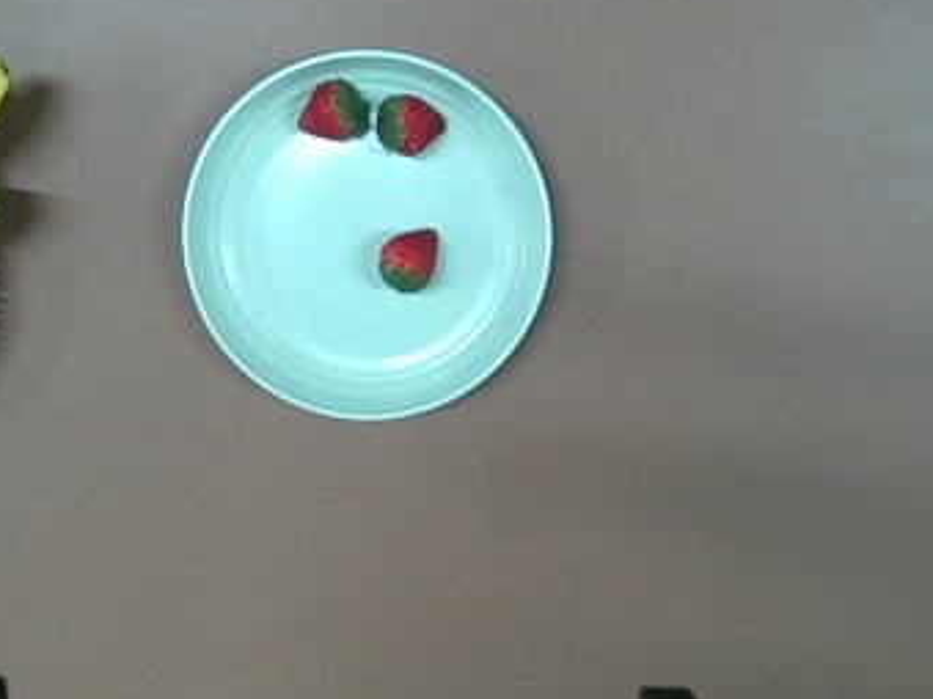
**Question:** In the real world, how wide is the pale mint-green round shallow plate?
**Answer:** About 0.198 metres, judging by the image.

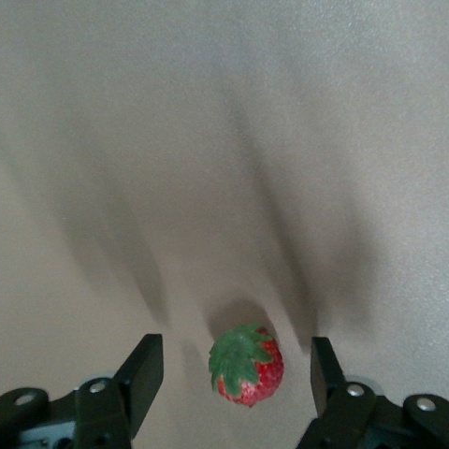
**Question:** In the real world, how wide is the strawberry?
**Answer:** About 0.030 metres, judging by the image.

